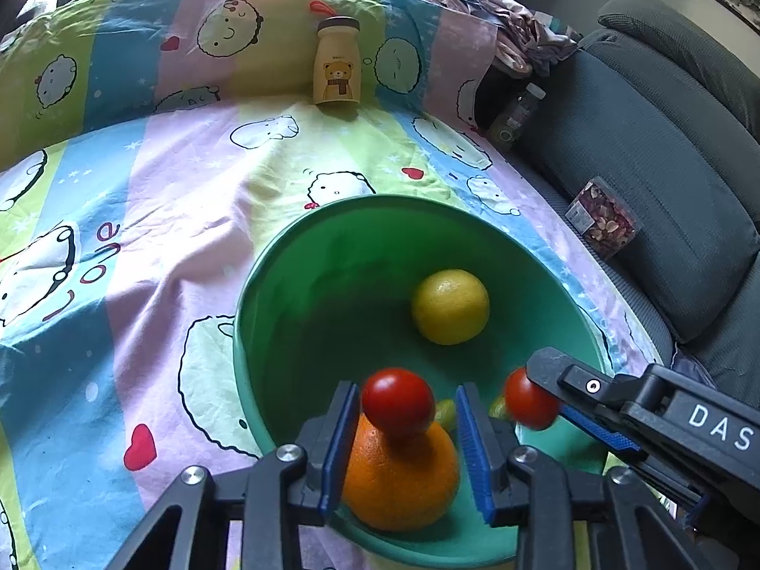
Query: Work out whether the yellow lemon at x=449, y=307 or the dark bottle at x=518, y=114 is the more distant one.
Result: the dark bottle
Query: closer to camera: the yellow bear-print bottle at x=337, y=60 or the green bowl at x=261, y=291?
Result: the green bowl
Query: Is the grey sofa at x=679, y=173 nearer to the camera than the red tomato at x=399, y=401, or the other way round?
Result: the red tomato
